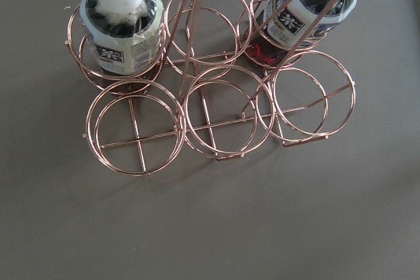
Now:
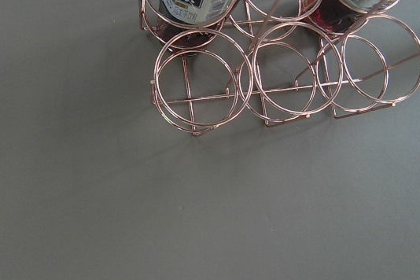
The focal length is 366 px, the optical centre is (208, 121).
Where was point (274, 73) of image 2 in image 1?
[221, 106]
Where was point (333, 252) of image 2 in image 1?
[290, 279]
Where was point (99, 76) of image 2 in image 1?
[46, 124]
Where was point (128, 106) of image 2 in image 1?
[76, 151]
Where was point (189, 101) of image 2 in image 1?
[137, 142]
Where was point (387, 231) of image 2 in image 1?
[342, 253]
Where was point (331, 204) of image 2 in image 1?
[285, 231]
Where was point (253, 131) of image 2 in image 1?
[203, 166]
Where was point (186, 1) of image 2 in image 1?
[109, 57]
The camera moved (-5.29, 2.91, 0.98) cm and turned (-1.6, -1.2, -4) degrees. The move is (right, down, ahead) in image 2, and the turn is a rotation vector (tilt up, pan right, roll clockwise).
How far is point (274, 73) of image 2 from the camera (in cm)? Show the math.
Same point in image 1: (221, 106)
Lens distortion: small
Without the rotation = (221, 106) rotated by (1.6, 1.2, 4) degrees = (230, 97)
Shift in x = 230 - 274 = -44 px
Pixels from centre = 230 - 208 = 22 px
Depth = (focal length × move right - pixels from centre × move ahead) / shift = (366 × (-5.29) - 22 × 0.98) / (-44) = (-1936.14 - 21.56) / (-44) = -1957.7 / (-44) = 44.5 cm
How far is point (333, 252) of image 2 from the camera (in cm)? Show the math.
Same point in image 1: (290, 279)
Lens distortion: small
Without the rotation = (290, 279) rotated by (1.6, 1.2, 4) degrees = (286, 273)
Shift in x = 286 - 333 = -47 px
Pixels from centre = 286 - 208 = 78 px
Depth = (focal length × move right - pixels from centre × move ahead) / shift = (366 × (-5.29) - 78 × 0.98) / (-47) = (-1936.14 - 76.44) / (-47) = -2012.58 / (-47) = 42.8 cm
